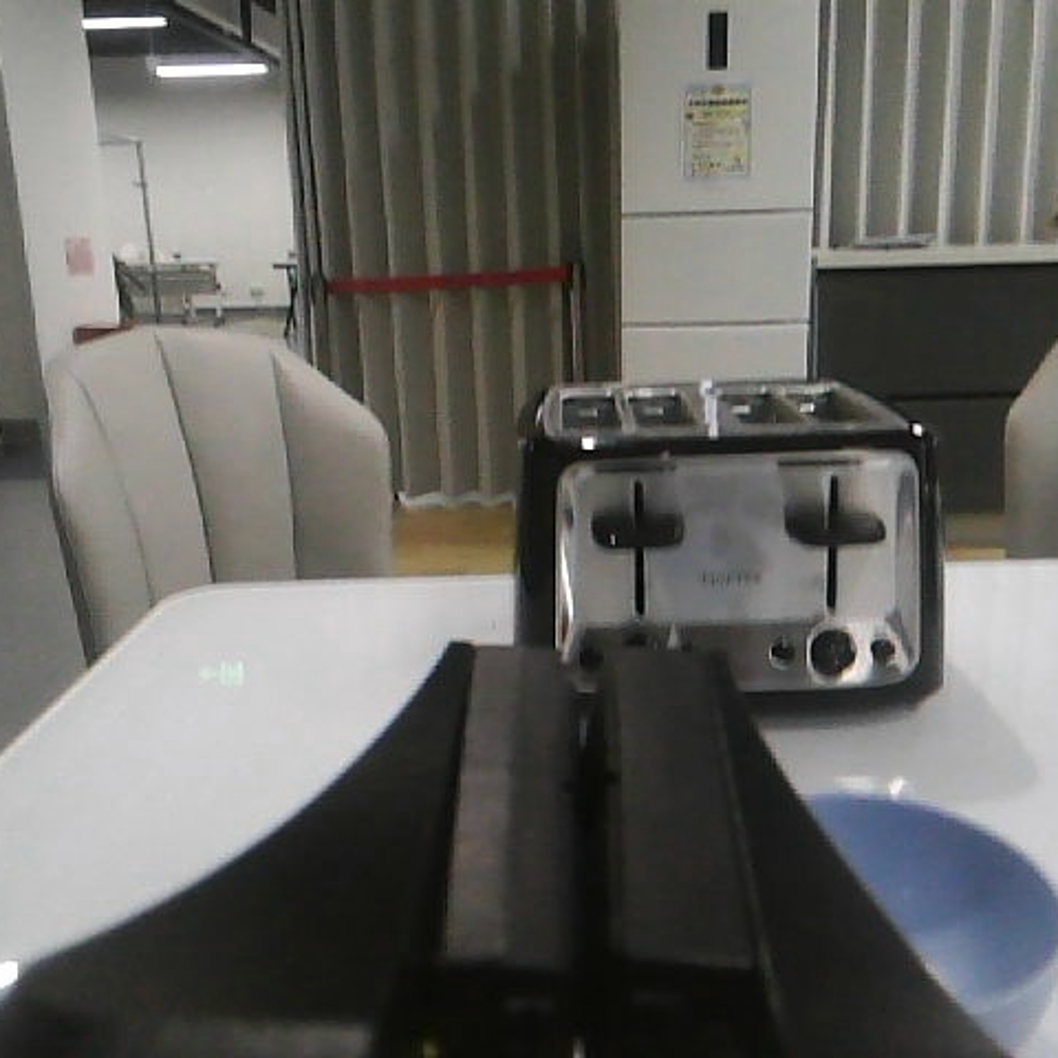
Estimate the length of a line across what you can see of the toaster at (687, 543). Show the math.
Real size ≈ 25.1 cm
Opposite edges: (519, 543), (940, 543)
Apparent size = 940 − 519 = 421 px
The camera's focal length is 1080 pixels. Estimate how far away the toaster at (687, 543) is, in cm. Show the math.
Depth = focal length × real size ÷ apparent size = 1080 × 25.1 ÷ 421 = 64.4 cm
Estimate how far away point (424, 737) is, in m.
0.095
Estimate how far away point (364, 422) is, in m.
1.692
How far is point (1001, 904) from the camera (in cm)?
42.2
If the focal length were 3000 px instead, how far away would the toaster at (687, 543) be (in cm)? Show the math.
Depth = focal length × real size ÷ apparent size = 3000 × 25.1 ÷ 421 = 178.9 cm
